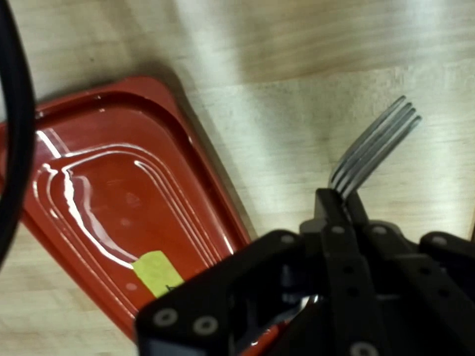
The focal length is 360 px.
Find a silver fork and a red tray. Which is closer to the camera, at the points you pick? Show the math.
Silver fork: pixel (391, 127), depth ≈ 15.6 cm
Red tray: pixel (127, 199), depth ≈ 19.0 cm
Comparison: 15.6 < 19.0
Answer: silver fork
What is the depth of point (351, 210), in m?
0.146
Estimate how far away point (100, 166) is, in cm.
18.0
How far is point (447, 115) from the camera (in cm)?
18.4
